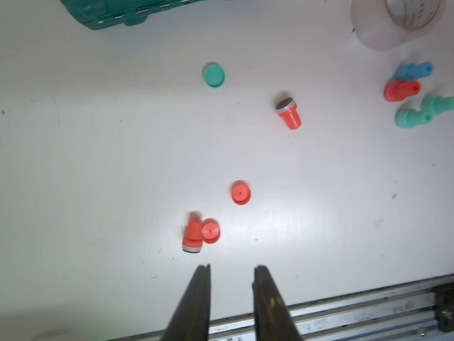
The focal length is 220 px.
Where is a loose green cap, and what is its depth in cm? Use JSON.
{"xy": [214, 75], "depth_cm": 27.6}
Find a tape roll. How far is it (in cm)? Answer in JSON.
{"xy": [401, 2], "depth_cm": 30.4}
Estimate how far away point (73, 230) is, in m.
0.270
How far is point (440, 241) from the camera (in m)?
0.351
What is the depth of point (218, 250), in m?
0.299
